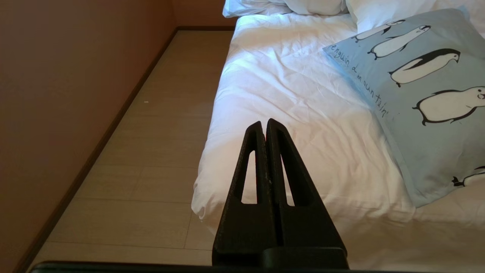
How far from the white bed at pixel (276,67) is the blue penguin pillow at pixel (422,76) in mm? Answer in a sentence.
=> The vector from the blue penguin pillow at pixel (422,76) to the white bed at pixel (276,67) has a length of 387 mm.
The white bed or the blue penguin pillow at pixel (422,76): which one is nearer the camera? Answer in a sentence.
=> In this photo, of the white bed and the blue penguin pillow at pixel (422,76), the one closer to the camera is the blue penguin pillow.
